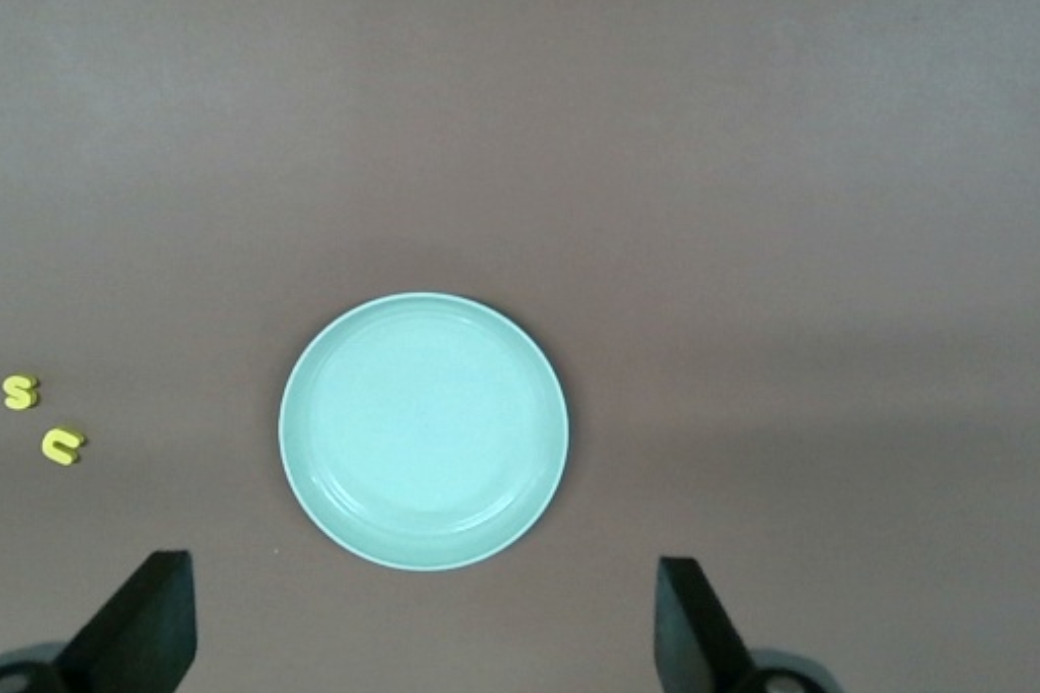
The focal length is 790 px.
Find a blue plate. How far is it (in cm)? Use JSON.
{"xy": [423, 407], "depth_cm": 55.7}
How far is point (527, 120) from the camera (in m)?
0.54
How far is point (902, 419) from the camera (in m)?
0.56
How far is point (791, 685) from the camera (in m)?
0.10
